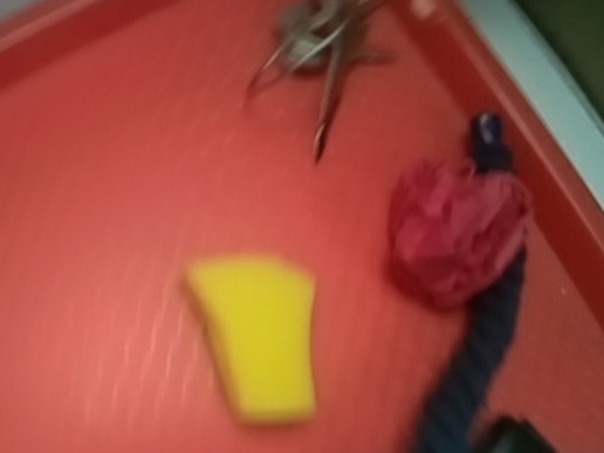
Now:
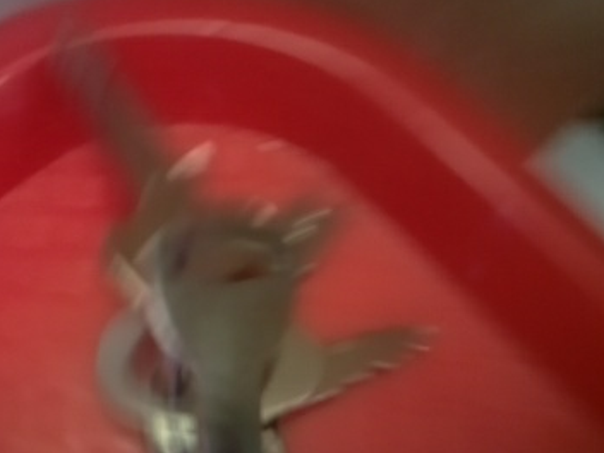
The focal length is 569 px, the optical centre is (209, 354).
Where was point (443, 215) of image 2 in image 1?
[411, 9]
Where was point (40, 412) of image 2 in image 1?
[244, 48]
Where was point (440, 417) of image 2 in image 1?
[390, 86]
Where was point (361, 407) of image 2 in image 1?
[361, 74]
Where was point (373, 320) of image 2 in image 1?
[375, 46]
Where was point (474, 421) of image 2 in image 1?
[404, 90]
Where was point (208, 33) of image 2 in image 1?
out of view
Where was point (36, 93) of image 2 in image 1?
out of view
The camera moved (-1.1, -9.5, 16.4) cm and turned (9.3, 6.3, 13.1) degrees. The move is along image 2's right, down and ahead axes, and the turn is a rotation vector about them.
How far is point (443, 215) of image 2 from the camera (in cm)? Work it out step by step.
Match in image 1: (411, 9)
Lens distortion: too large to triangulate
Depth ≈ 9.3 cm
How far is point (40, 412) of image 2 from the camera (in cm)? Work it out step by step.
Match in image 1: (244, 48)
Lens distortion: too large to triangulate
Depth ≈ 8.6 cm
